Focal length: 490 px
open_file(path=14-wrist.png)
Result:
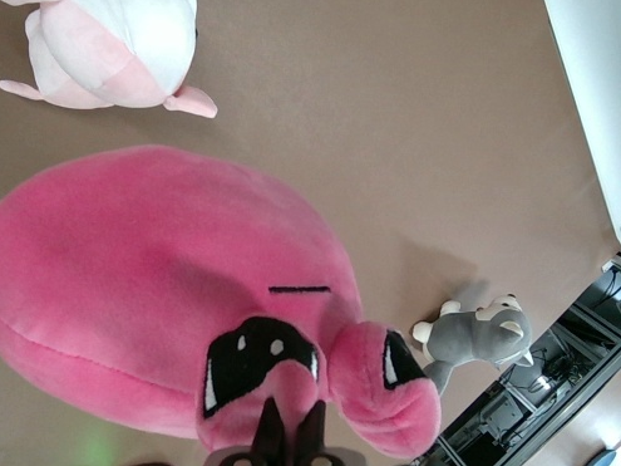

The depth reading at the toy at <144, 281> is 0.199 metres.
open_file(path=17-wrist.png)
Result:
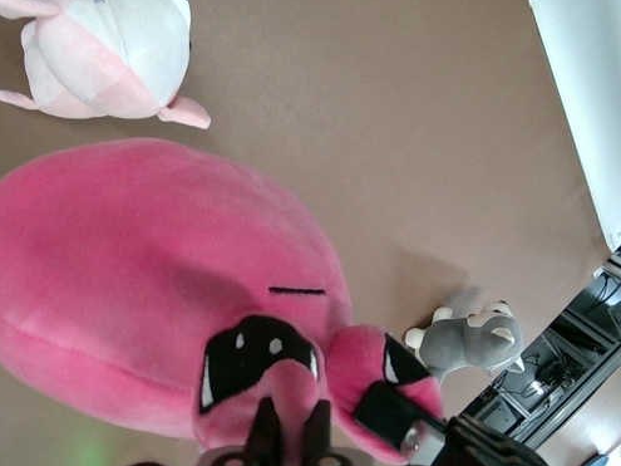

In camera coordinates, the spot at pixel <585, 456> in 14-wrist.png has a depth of 1.796 metres.
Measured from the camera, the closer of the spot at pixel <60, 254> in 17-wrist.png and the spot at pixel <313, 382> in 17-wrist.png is the spot at pixel <313, 382> in 17-wrist.png.
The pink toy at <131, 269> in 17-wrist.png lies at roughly 0.206 metres from the camera.
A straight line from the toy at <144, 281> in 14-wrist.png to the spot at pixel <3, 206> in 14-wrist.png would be 0.068 metres long.
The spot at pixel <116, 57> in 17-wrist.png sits 0.341 metres from the camera.
